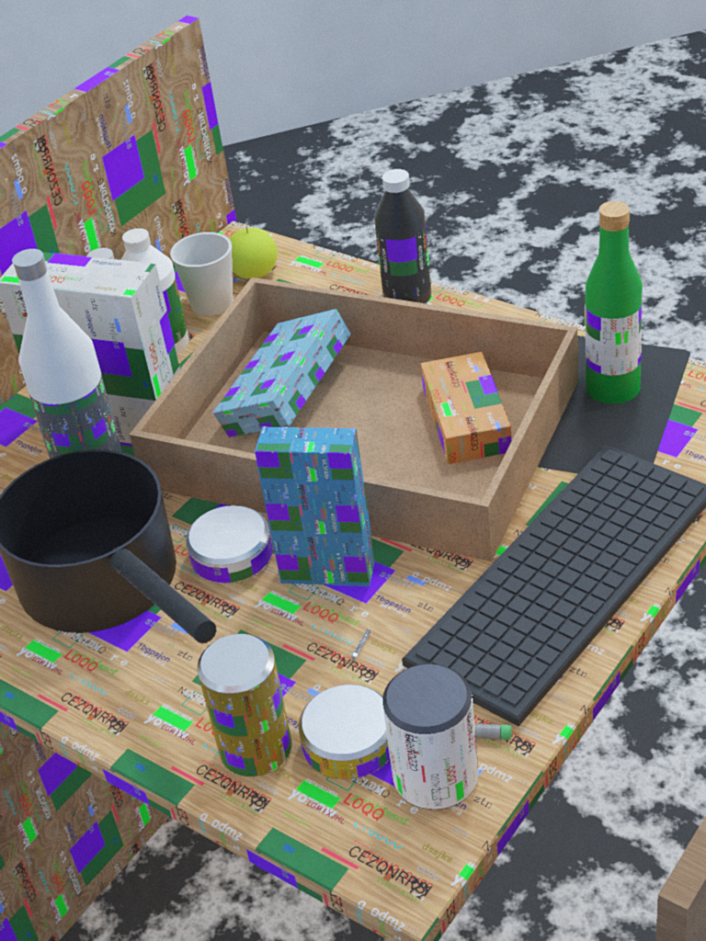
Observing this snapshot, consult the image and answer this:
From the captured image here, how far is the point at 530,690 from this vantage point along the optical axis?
1.36 metres

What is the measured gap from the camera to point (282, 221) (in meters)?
3.71

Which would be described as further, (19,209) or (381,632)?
(19,209)

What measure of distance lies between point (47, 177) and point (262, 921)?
1.15 m

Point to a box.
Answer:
(316,504)

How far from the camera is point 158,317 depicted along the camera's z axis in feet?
5.30

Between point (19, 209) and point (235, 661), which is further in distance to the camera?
point (19, 209)

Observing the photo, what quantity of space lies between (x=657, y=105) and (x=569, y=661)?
285.5 cm

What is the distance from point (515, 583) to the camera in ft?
4.77

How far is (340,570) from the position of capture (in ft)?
4.87

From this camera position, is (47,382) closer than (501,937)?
Yes

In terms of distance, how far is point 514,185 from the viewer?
146.36 inches

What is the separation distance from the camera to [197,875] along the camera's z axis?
7.594 ft

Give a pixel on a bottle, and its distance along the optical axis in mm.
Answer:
[402, 242], 1778 mm

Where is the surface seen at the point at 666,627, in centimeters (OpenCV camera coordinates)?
(53.6, 26.9, 258.9)

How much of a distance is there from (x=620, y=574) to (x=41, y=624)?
0.57 meters

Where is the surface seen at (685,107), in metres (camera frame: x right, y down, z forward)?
(0.861, -0.942, 3.915)

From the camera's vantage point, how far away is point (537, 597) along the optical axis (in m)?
1.44

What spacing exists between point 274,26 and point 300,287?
2286mm
